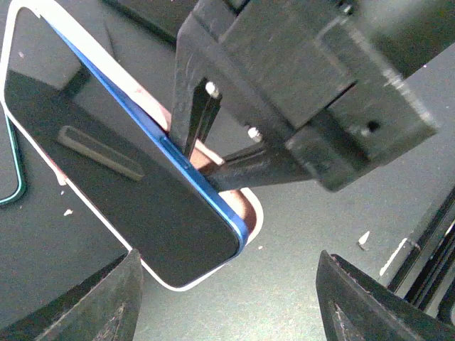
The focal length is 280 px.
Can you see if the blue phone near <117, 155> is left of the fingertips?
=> Yes.
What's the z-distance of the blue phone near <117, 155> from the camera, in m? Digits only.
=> 0.13
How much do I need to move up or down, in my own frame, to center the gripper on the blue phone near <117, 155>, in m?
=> up 0.02
